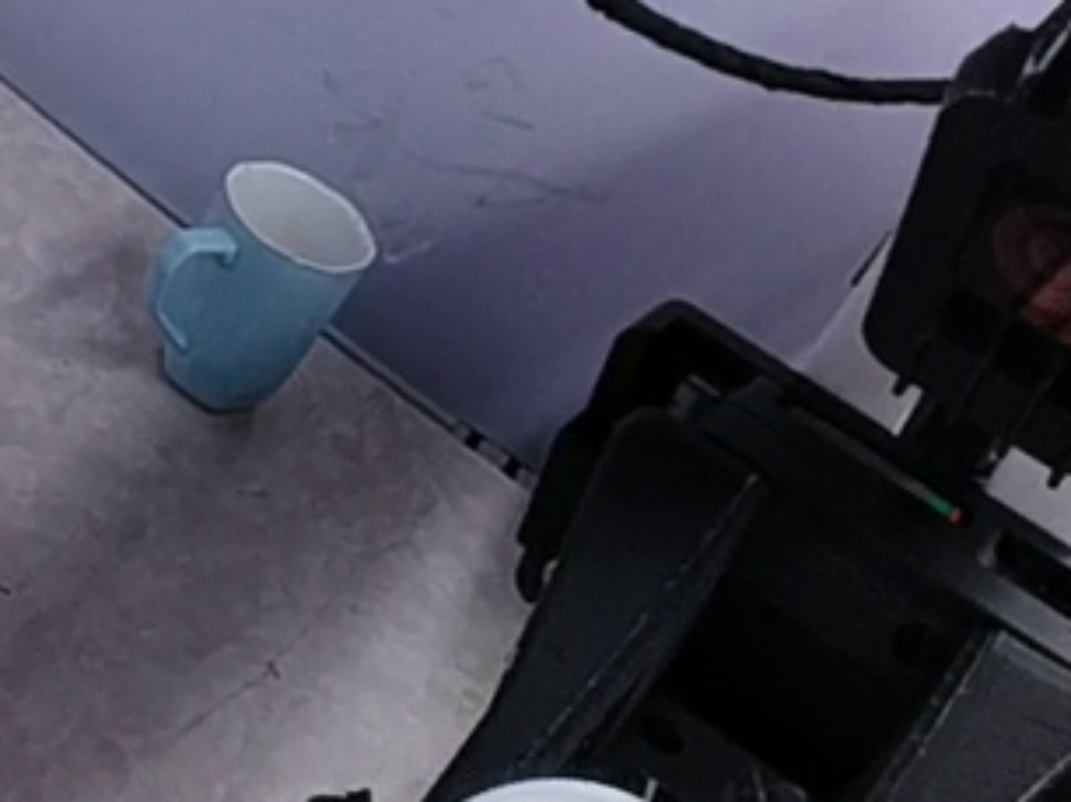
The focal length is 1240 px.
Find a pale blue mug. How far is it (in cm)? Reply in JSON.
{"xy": [243, 285], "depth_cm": 56.8}
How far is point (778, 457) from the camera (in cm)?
15.8
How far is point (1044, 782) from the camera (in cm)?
13.1
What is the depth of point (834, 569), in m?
0.154
